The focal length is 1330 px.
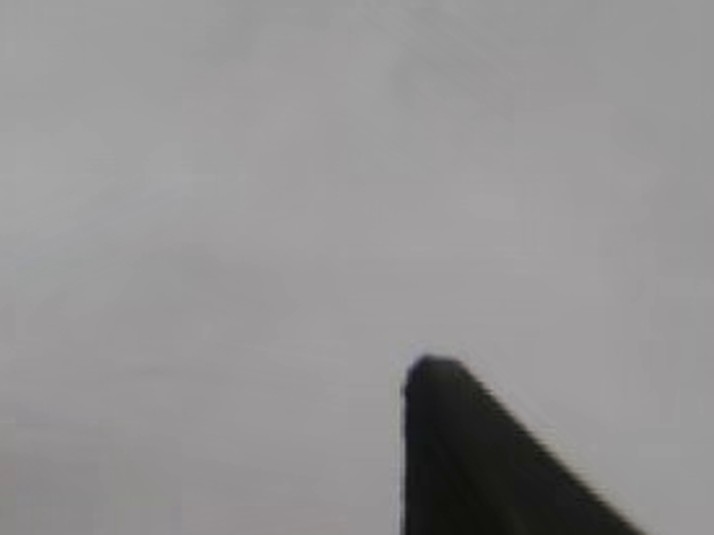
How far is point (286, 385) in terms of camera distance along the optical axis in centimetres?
38.7

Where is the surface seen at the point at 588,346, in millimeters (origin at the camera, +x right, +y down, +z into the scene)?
(67, 22, 408)

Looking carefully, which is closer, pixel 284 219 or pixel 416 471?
pixel 416 471

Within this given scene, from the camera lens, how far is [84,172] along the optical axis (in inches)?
16.53

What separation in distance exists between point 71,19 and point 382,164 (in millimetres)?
123

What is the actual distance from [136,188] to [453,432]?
0.323 m

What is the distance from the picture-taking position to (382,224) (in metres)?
0.424

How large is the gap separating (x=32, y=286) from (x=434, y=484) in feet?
0.987

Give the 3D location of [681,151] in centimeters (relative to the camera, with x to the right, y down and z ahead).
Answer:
(10.6, -3.9, 45.7)

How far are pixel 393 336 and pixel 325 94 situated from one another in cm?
9.6

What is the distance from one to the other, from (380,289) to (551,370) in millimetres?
54

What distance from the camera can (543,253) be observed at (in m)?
0.425

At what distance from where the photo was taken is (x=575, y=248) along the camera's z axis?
42.8 centimetres

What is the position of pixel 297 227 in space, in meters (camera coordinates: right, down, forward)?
(-0.018, -0.012, 0.419)

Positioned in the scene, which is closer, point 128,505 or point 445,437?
point 445,437

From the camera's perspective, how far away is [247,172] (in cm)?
42.8

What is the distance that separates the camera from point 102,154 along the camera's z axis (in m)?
0.426

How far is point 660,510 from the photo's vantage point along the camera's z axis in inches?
15.03

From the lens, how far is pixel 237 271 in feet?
1.333

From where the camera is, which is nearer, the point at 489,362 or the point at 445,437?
the point at 445,437

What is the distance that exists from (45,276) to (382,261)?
4.07 inches
